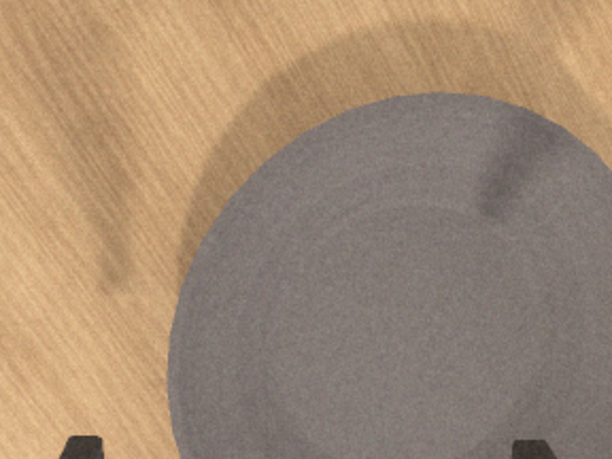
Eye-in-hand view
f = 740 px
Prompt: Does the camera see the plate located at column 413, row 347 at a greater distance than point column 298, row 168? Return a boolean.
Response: true

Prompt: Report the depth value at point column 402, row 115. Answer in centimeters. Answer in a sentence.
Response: Looking through the camera, point column 402, row 115 is about 21.1 centimeters away.

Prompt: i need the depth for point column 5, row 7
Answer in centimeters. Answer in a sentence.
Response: Point column 5, row 7 sits 20.0 centimeters from the camera.

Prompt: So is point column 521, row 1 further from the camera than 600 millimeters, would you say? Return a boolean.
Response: false

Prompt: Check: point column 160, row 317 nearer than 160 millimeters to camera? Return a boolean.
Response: false

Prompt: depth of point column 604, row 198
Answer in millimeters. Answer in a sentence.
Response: From the lens, point column 604, row 198 is about 232 millimeters away.

